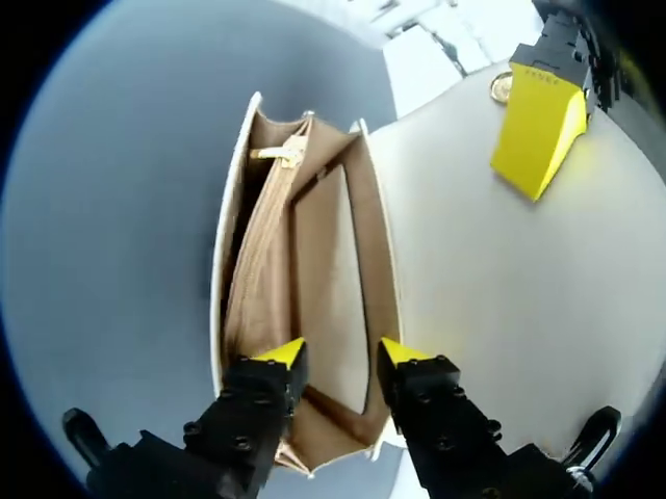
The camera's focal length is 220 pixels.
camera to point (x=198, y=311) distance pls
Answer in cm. 15.8 centimetres
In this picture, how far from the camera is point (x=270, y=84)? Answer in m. 0.207 metres
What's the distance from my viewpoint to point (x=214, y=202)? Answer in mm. 173 millimetres
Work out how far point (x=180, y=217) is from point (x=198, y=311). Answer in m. 0.083 metres
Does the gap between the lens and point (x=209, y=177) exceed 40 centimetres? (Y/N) N
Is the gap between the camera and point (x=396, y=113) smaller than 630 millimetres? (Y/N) Y
